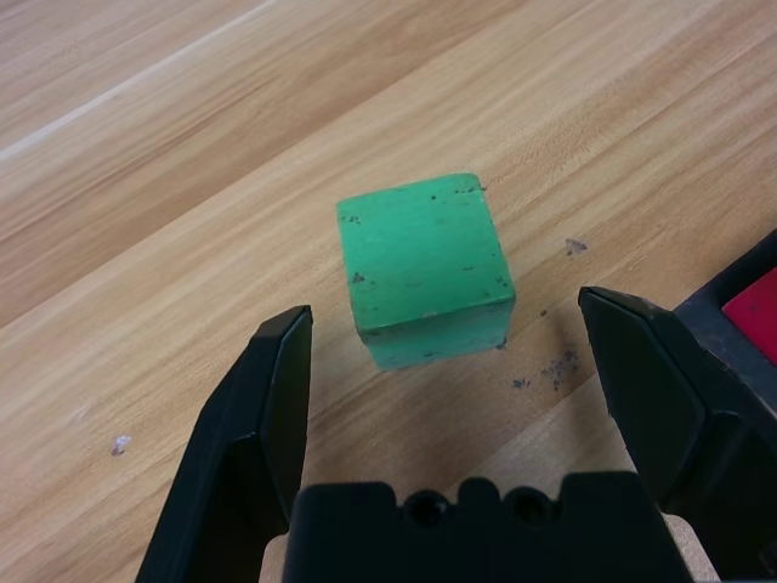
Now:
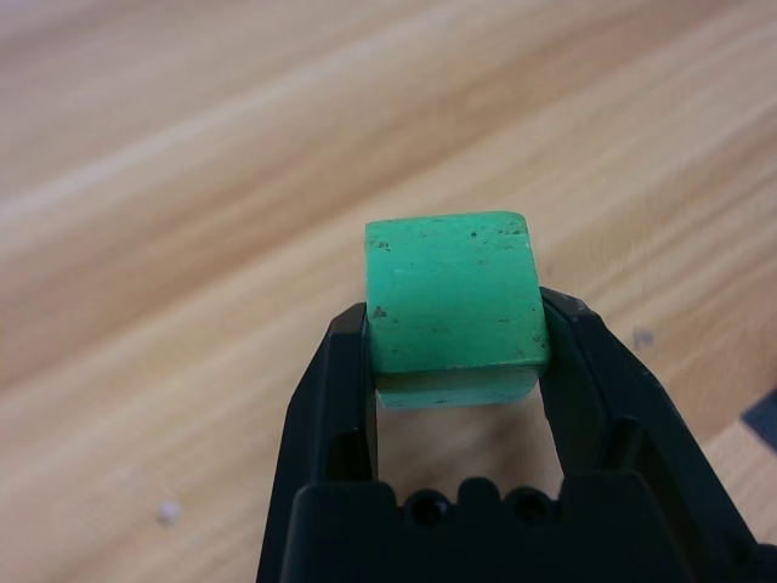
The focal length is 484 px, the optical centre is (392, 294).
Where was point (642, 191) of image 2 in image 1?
[580, 103]
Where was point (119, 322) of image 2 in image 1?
[68, 274]
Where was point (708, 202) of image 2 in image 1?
[646, 108]
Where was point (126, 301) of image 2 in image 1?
[74, 254]
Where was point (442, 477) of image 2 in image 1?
[379, 392]
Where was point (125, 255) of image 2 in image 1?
[71, 210]
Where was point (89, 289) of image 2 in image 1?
[38, 246]
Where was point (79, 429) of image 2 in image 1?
[34, 375]
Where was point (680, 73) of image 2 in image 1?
out of view
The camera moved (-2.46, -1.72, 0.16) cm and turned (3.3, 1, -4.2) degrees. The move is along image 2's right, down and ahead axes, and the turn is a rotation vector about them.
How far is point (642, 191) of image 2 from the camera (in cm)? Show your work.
Match in image 1: (580, 103)
Lens distortion: small
With the camera's turn undone = (580, 103) rotated by (-3.3, -1, 4.2) degrees = (579, 149)
Disparity in x = 579 − 642 = -63 px
Pixels from centre = 579 − 392 = 187 px
Depth = (focal length × move right − pixels from centre × move ahead) ÷ disparity = (484 × (-2.46) − 187 × 0.16) ÷ (-63) = (-1190.64 − 29.92) ÷ (-63) = -1220.56 ÷ (-63) = 19.4 cm
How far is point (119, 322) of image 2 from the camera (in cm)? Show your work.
Match in image 1: (68, 274)
Lens distortion: small
With the camera's turn undone = (68, 274) rotated by (-3.3, -1, 4.2) degrees = (58, 278)
Disparity in x = 58 − 119 = -61 px
Pixels from centre = 58 − 392 = -334 px
Depth = (focal length × move right − pixels from centre × move ahead) ÷ disparity = (484 × (-2.46) − (-334) × 0.16) ÷ (-61) = (-1190.64 − (-53.44)) ÷ (-61) = -1137.2 ÷ (-61) = 18.6 cm
